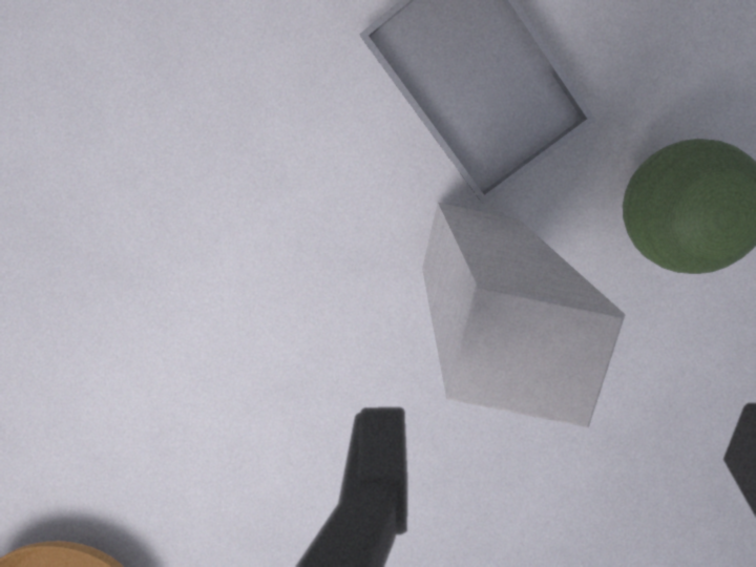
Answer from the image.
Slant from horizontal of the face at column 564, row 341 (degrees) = 0 deg
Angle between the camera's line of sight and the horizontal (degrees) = 75 deg
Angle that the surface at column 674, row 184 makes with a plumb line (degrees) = 41 deg
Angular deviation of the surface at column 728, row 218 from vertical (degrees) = 88 deg
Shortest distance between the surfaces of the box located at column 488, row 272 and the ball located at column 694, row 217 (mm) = 34 millimetres
